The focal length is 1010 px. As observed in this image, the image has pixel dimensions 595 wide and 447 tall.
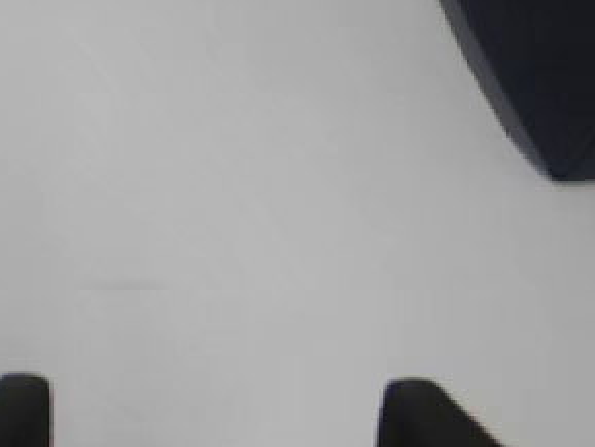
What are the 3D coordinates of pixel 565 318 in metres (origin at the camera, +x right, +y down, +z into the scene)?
(0.110, 0.039, 0.433)

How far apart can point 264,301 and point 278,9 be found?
0.189 meters

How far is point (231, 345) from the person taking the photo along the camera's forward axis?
0.406 meters

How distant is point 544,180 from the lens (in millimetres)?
481

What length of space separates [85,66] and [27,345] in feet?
0.533

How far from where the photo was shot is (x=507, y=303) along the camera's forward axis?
17.11 inches

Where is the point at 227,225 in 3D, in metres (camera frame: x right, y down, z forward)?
(-0.031, 0.001, 0.445)

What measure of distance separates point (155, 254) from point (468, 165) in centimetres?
15.4

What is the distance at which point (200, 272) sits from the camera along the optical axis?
427 mm

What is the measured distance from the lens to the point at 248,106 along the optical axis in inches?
19.38

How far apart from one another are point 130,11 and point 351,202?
0.542ft

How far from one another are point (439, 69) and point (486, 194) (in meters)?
0.084

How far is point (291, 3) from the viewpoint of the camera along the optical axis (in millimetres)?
544

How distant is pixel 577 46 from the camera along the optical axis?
0.463 meters

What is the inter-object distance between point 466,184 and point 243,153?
103 millimetres

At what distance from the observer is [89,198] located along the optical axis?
0.445m

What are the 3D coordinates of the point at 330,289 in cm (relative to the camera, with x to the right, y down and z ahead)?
(1.4, 2.8, 42.9)

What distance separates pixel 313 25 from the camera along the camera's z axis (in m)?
0.535
